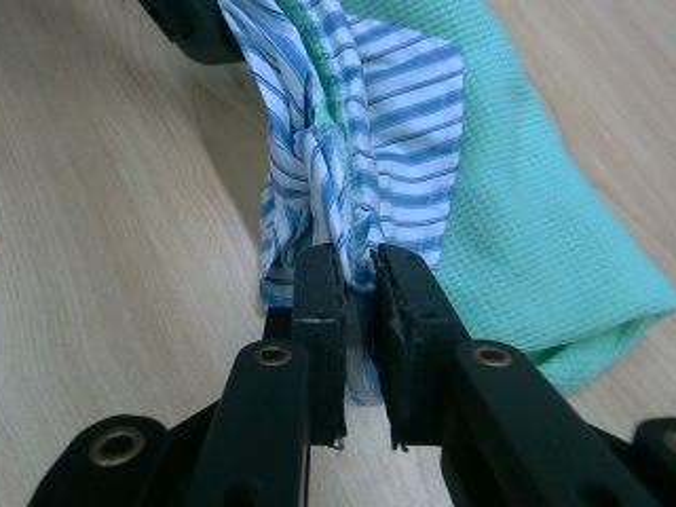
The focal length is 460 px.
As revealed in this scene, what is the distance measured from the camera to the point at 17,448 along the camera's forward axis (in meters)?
0.128

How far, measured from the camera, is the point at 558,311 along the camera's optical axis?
151 mm

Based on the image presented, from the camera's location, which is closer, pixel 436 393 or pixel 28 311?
pixel 436 393

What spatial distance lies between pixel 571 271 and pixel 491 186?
3.8 centimetres

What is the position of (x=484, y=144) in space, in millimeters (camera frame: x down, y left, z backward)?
(-38, -51, -163)

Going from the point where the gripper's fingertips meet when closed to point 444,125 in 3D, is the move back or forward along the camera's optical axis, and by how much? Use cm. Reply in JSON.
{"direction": "forward", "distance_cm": 4.4}

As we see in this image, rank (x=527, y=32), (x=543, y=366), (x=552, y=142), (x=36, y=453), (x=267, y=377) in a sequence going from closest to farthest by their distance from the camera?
(x=267, y=377)
(x=36, y=453)
(x=543, y=366)
(x=552, y=142)
(x=527, y=32)

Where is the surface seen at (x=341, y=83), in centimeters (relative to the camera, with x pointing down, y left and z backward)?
(-4.2, -0.1, -11.4)

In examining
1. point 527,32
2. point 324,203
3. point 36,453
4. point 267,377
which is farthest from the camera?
point 527,32

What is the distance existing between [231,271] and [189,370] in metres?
0.035

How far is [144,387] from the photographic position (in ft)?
0.458

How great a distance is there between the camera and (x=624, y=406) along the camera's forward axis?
0.536ft

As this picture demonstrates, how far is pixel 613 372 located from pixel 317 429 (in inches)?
5.41

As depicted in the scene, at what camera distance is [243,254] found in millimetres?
159

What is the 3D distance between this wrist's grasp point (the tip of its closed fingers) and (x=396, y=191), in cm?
4.8

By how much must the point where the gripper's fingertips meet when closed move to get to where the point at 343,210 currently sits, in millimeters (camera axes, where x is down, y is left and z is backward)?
(-15, 2, 17)

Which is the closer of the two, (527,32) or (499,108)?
(499,108)

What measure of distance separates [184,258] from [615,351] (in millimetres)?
152

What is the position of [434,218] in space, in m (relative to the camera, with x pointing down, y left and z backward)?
(-0.011, -0.031, -0.150)

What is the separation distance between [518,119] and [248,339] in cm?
12.6

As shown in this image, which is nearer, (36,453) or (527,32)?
(36,453)

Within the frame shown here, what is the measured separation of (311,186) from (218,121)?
9.5 centimetres

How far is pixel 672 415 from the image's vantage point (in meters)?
0.165

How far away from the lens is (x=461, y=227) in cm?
15.7

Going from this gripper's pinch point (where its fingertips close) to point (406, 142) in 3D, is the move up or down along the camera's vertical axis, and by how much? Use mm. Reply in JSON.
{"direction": "up", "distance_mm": 44}

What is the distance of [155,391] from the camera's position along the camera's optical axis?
14.0cm

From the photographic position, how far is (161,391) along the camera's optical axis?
0.460ft
